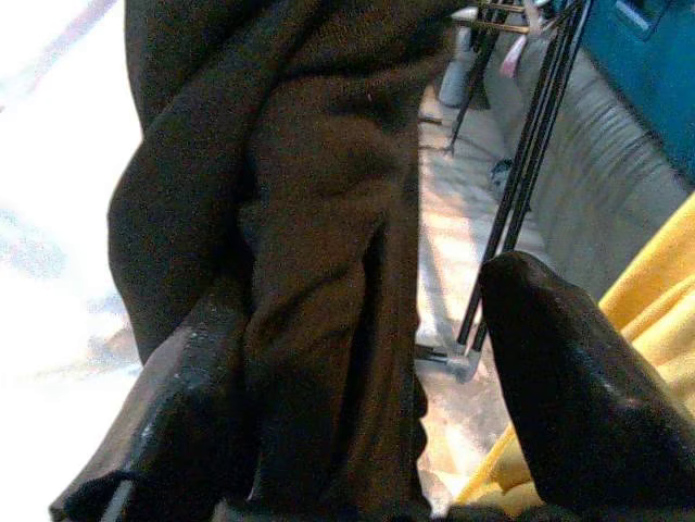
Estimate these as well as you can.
### Camera distance of pixel <509, 398>?
0.090 m.

### Would you say pixel <457, 427> lies more than 2 m from where the camera is? Reply YES or NO.
NO.

### Depth reading at pixel <257, 384>?
0.066 m.

### What's the depth of pixel <469, 195> in this frame?
1.159 m.

### Does pixel <140, 398> lie beyond 0.1 m of the camera? Reply YES or NO.
NO.

### From the camera's point of view, is pixel <241, 78> more than 0.1 m away? Reply YES or NO.
NO.

### Estimate how far from the lens pixel <495, 244> is.
0.712 m.

